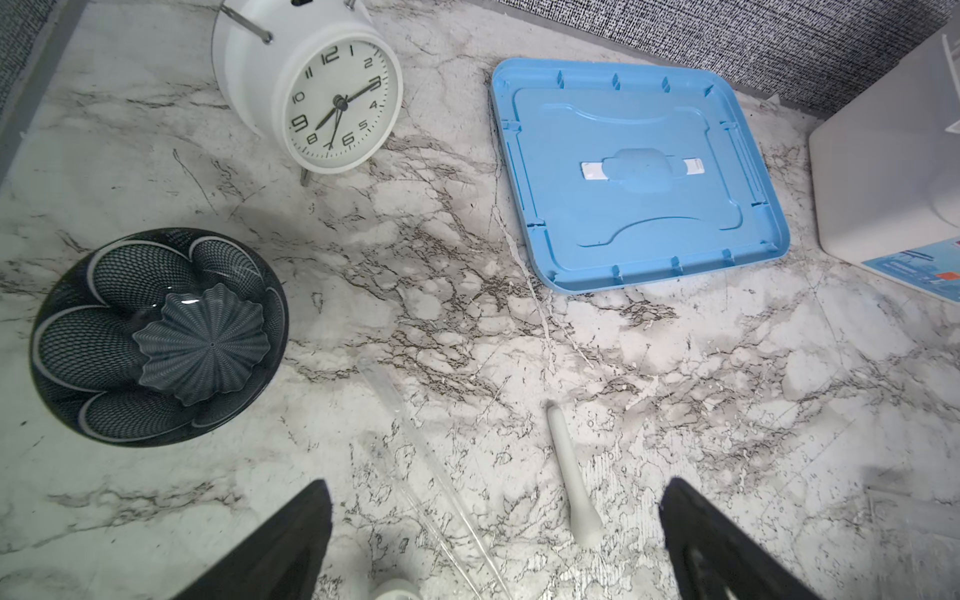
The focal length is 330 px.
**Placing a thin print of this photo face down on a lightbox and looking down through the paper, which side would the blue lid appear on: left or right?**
Left.

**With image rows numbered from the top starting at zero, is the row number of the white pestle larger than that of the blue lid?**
Yes.

